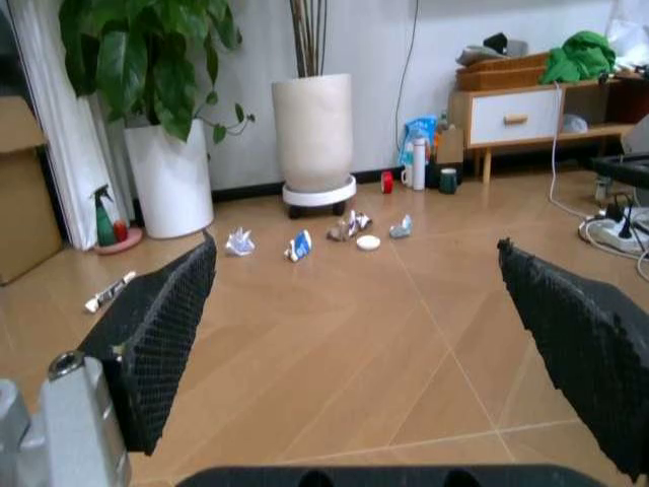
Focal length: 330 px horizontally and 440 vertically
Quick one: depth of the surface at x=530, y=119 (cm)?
About 172.7 cm.
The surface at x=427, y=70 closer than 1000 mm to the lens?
No.
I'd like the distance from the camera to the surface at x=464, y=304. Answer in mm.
About 927 mm.
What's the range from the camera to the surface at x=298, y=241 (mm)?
About 1318 mm.
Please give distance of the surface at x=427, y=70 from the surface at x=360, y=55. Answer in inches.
About 16.3 in.
